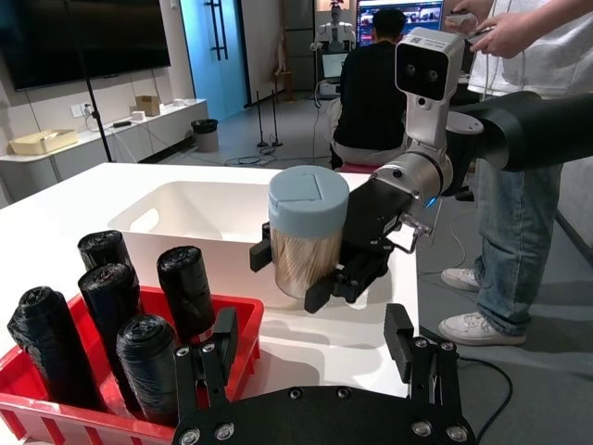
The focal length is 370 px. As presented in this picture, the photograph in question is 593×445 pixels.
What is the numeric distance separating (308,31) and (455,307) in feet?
15.751

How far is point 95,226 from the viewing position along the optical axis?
2.553ft

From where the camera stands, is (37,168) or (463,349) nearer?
(463,349)

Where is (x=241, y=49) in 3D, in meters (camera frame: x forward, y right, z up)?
(4.833, -0.734, 2.343)

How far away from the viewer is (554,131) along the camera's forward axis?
38.7cm

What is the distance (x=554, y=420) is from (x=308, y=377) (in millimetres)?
960

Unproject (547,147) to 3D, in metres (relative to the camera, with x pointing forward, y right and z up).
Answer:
(0.392, 0.273, 0.084)

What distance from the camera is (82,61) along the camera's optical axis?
202.2cm

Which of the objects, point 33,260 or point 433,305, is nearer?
point 33,260

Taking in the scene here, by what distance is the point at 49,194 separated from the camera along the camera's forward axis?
95.9 cm

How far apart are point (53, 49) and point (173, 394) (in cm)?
297.4

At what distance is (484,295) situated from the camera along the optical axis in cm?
120.6

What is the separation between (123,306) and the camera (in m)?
0.327

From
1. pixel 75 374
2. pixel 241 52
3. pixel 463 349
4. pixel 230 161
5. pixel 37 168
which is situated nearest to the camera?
pixel 75 374

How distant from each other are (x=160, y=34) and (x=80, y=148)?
159.7cm

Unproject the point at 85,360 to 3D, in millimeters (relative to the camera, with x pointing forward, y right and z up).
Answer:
(344, -201, -129)

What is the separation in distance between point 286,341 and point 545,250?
0.925 metres

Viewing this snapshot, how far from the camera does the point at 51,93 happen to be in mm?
2505

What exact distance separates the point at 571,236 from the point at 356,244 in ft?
6.664

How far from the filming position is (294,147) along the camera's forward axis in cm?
348.9

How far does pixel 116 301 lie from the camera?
321mm

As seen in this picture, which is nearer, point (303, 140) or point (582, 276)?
point (582, 276)

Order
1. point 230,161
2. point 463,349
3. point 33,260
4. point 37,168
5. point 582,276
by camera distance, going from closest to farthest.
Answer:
point 33,260 → point 463,349 → point 582,276 → point 37,168 → point 230,161
